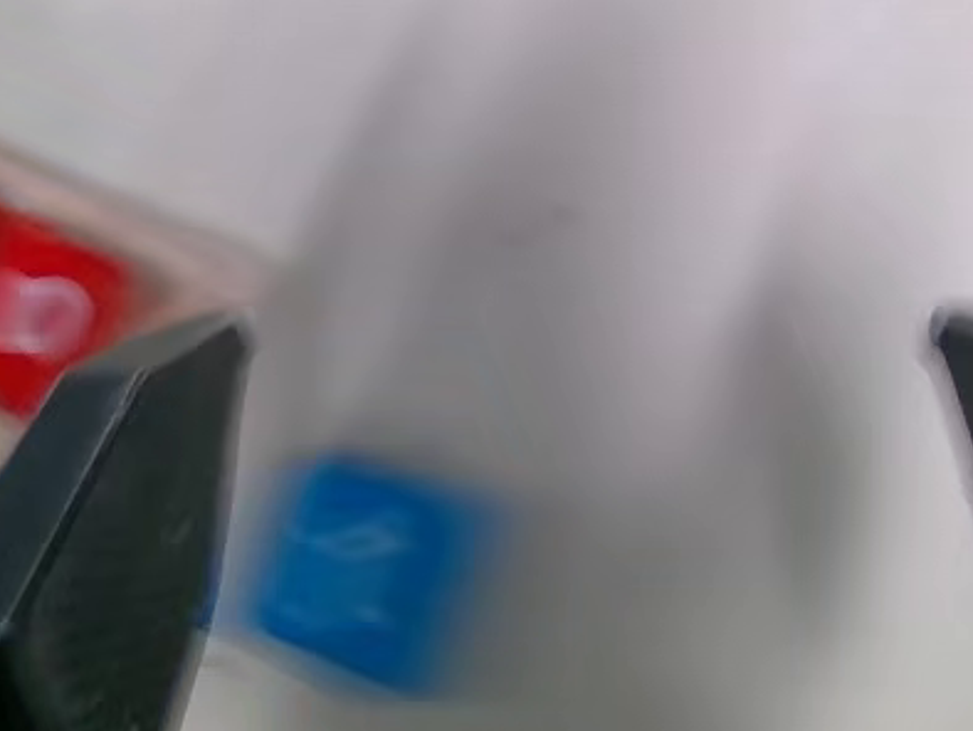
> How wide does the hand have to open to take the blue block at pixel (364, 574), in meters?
about 0.031 m
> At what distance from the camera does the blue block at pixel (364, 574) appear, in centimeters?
about 14.1 cm
